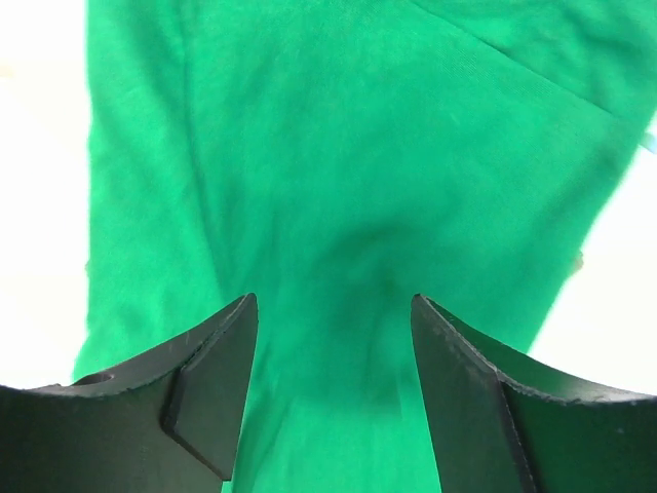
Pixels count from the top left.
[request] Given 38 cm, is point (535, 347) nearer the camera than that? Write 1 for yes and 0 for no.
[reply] 1
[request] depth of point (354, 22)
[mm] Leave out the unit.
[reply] 163
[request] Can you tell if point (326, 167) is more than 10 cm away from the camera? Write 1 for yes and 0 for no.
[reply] 1
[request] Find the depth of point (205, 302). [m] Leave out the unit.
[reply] 0.205
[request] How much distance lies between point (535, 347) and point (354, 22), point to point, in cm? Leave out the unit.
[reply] 16.9
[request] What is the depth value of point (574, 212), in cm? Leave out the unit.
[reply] 17.4
